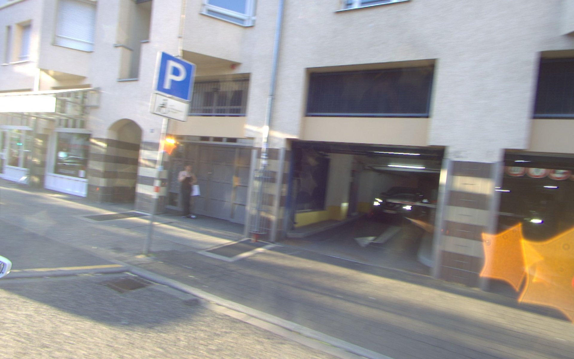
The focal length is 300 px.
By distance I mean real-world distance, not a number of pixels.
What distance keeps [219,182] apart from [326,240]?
380 centimetres

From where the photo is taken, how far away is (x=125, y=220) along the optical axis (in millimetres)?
7571

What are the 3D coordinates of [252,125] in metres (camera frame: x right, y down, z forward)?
(-0.85, -1.41, 6.97)

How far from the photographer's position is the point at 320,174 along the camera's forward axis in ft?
32.4

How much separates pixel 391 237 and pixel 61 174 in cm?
1212

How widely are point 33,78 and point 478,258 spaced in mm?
15764

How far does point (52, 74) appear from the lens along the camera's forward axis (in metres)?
10.1

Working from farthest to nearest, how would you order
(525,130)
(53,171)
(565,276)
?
1. (53,171)
2. (565,276)
3. (525,130)

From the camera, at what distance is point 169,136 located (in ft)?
28.2

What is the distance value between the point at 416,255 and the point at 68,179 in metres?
11.9

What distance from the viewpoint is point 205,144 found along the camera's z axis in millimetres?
9465

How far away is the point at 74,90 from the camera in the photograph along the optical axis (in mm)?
10792

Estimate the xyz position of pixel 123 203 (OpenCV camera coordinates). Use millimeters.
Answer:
(-5730, 529, 10263)

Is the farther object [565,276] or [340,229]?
[340,229]

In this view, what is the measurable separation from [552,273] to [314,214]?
5927 mm

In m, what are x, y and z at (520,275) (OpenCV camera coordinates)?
(4.91, 1.78, 6.23)

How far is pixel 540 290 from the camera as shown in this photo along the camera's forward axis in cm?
533

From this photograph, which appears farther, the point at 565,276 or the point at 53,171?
the point at 53,171

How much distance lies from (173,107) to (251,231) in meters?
3.10

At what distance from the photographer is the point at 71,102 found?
9.75 meters

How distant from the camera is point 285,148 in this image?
21.7 feet

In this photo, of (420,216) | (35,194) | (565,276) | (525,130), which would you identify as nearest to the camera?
(525,130)
